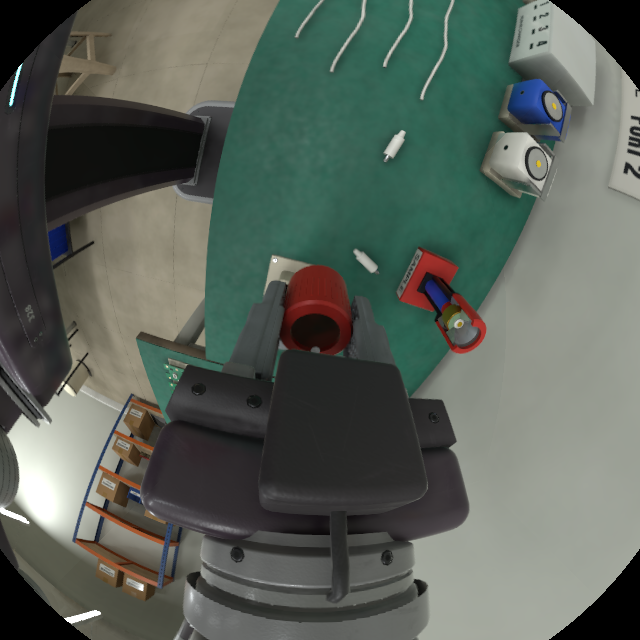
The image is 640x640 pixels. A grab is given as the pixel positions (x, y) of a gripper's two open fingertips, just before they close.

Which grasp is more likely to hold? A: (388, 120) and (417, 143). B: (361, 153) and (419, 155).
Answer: B

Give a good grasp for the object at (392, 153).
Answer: [[380, 137], [405, 154]]

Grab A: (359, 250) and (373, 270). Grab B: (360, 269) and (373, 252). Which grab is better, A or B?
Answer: B

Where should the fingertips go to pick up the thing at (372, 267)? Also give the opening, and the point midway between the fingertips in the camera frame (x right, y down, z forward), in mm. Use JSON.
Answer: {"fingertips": [[357, 269], [376, 252]], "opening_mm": 34, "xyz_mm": [60, -76, 295]}

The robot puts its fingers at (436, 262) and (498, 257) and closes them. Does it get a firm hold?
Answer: No

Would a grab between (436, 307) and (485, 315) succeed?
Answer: Yes

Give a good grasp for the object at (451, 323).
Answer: [[435, 335], [477, 303]]

